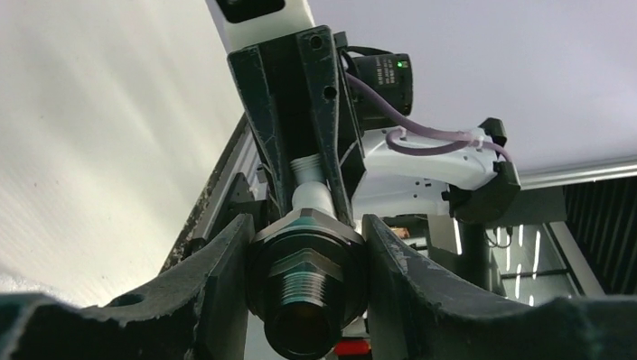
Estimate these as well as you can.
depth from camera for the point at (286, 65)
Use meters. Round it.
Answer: About 0.25 m.
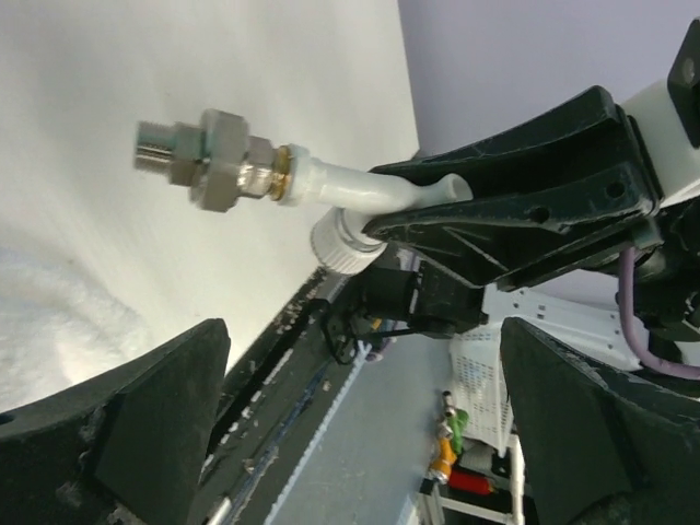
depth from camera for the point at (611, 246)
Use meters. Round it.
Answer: About 0.22 m.
